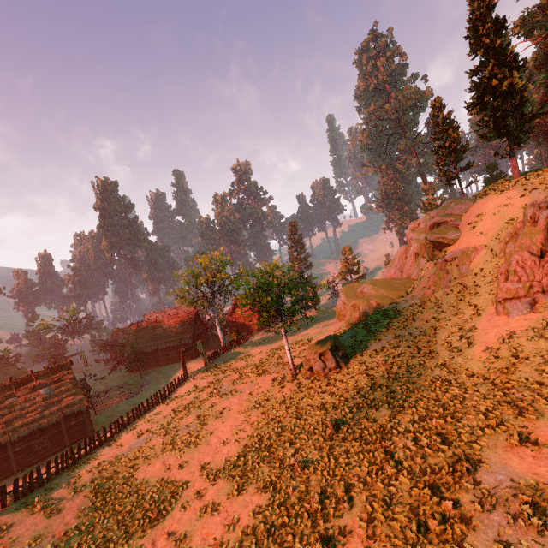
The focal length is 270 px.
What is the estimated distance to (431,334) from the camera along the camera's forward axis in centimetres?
2019

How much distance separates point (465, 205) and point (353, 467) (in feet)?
81.6

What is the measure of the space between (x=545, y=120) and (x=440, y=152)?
30995 mm

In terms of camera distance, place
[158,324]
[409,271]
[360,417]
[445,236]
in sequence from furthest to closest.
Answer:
1. [158,324]
2. [409,271]
3. [445,236]
4. [360,417]

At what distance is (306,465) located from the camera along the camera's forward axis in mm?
13781

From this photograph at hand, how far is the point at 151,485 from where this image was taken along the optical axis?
55.1 feet

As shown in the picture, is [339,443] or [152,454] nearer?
[339,443]

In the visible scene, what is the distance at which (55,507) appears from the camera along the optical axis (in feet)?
53.3

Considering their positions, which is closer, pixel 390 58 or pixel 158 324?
pixel 158 324

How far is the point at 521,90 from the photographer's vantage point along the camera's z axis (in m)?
22.9

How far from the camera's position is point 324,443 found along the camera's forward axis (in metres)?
14.6

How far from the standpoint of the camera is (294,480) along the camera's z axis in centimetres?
1324

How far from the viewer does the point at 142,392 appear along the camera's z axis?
39.5 metres

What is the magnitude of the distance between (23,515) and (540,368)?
93.1 ft

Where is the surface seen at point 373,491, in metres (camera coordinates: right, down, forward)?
(3.87, 8.46, 10.64)

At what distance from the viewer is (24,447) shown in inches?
1028

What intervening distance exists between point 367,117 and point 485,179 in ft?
137

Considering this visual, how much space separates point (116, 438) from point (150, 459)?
683 centimetres

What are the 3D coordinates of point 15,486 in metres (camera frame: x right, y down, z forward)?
(-16.11, 13.27, 17.09)

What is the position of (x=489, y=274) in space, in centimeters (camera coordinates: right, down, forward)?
(1530, 3, 1947)

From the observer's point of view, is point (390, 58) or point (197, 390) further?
point (390, 58)

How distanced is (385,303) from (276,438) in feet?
68.5

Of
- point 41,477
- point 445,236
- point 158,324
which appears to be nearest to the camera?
point 41,477
